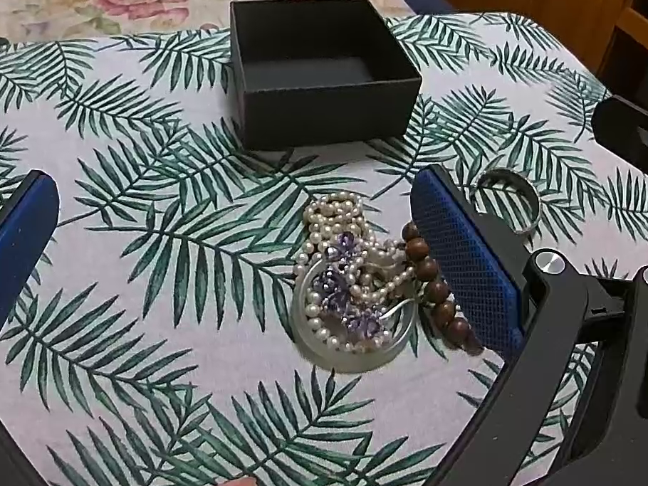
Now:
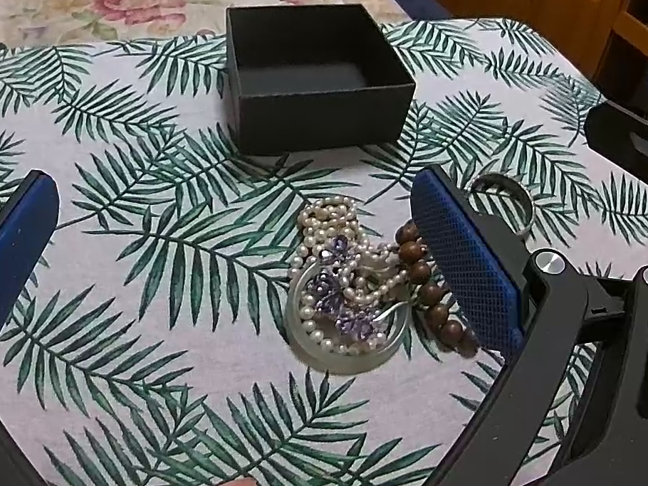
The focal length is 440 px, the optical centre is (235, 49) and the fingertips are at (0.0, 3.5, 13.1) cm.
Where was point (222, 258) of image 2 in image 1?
[227, 255]
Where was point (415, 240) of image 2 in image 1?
[420, 238]
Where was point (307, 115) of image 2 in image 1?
[313, 112]
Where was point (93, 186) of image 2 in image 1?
[96, 182]
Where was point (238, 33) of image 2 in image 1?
[242, 28]
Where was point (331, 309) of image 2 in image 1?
[337, 307]
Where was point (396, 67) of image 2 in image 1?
[401, 61]
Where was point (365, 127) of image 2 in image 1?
[371, 121]
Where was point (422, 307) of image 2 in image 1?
[429, 304]
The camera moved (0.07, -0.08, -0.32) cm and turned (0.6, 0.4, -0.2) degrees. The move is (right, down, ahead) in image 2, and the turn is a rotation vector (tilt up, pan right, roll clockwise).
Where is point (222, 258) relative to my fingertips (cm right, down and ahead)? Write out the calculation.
Match in image 1: (227, 255)
Lens distortion: too large to triangulate
Depth by eye ≈ 24.1 cm
Right of the camera ≈ -0.8 cm
Down from the camera ≈ 12.5 cm
From the fingertips = (right, down, depth) - fingertips = (-0.8, 12.5, 24.1) - (0.0, 3.5, 13.1) = (-0.8, 9.0, 11.0) cm
Between the fingers? no
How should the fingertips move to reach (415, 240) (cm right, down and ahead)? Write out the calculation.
Match in image 1: (420, 238)
Lens distortion: too large to triangulate
Depth by eye ≈ 22.0 cm
Right of the camera ≈ 10.3 cm
Down from the camera ≈ 11.0 cm
From the fingertips = (right, down, depth) - fingertips = (10.3, 11.0, 22.0) - (0.0, 3.5, 13.1) = (10.3, 7.5, 8.9) cm
Between the fingers? no
